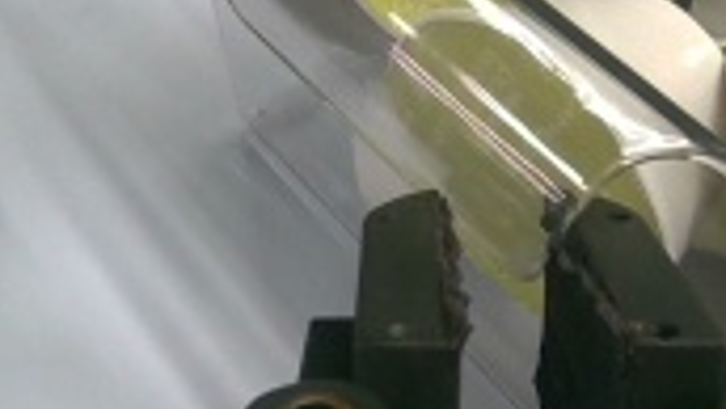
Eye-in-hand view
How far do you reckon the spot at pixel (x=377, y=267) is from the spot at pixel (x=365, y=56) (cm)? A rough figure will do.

5 cm

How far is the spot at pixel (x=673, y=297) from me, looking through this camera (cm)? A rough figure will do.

8 cm

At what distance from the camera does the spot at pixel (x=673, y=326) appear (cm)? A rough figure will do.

7 cm

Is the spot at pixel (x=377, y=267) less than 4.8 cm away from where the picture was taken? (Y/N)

N

